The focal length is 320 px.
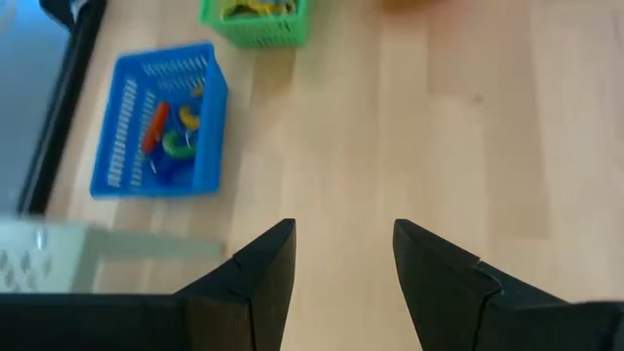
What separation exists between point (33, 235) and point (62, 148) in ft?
0.906

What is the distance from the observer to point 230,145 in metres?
0.338

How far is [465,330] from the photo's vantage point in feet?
0.210

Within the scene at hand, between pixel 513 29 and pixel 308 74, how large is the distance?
0.671ft

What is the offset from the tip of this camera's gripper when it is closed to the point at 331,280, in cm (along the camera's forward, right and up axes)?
(17.0, 0.4, -7.1)

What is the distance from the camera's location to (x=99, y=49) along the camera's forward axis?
42.1cm

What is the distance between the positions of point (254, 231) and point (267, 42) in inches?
8.15

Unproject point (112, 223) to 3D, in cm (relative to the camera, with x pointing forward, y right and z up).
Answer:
(34.5, -22.3, -5.0)

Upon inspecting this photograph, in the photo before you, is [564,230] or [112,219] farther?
[112,219]

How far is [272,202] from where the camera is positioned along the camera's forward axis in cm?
31.1

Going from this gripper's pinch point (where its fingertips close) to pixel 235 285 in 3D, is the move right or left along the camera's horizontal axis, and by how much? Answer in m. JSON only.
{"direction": "left", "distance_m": 0.026}

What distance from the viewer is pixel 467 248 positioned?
262 mm

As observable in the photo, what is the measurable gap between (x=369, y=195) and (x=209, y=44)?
0.690 feet

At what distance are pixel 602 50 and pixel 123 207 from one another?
0.496 metres

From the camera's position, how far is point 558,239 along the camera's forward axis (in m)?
0.249

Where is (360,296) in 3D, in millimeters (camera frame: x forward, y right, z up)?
(271, 39, -102)

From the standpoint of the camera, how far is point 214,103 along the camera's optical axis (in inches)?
12.40

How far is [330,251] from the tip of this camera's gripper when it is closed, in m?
0.183

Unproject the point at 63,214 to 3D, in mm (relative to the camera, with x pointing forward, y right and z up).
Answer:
(363, -292, -42)

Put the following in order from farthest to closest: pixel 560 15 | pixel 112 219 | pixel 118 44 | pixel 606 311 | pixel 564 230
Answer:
pixel 118 44, pixel 112 219, pixel 560 15, pixel 564 230, pixel 606 311

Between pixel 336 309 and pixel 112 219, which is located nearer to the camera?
pixel 336 309

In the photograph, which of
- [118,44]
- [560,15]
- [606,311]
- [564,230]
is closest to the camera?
[606,311]

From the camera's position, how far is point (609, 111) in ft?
0.870

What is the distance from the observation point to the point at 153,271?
32.0cm

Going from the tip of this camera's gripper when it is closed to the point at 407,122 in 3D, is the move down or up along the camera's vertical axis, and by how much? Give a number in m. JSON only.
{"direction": "up", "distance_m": 0.073}

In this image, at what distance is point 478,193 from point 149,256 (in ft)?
0.863

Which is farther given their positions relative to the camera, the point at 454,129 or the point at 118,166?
the point at 118,166
